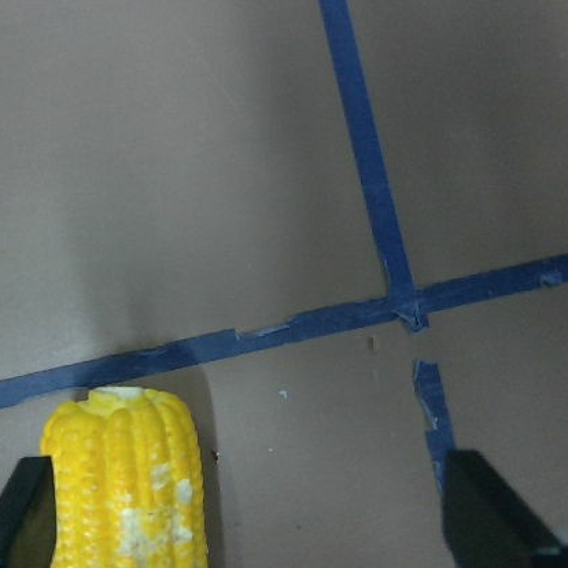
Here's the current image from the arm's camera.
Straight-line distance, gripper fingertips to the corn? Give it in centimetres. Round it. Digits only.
5
